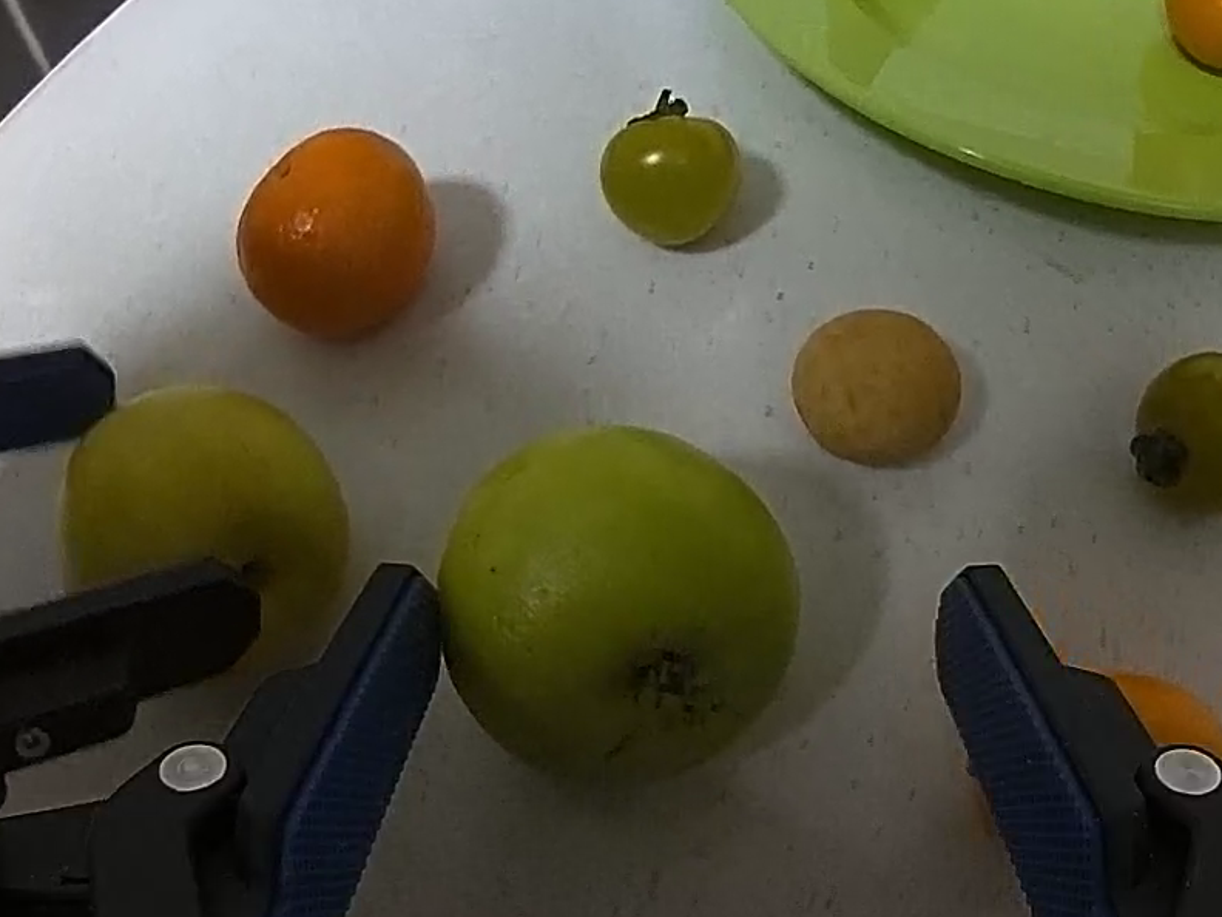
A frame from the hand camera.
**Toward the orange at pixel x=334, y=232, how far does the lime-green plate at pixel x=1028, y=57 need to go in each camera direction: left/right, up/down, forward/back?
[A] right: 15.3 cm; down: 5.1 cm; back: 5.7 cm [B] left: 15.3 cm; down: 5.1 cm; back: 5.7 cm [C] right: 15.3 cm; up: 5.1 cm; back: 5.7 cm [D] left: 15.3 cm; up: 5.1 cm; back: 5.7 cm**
[B]

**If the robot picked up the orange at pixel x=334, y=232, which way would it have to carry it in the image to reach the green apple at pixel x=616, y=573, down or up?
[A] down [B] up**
[A]

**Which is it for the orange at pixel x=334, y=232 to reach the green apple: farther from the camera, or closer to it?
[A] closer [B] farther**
[A]

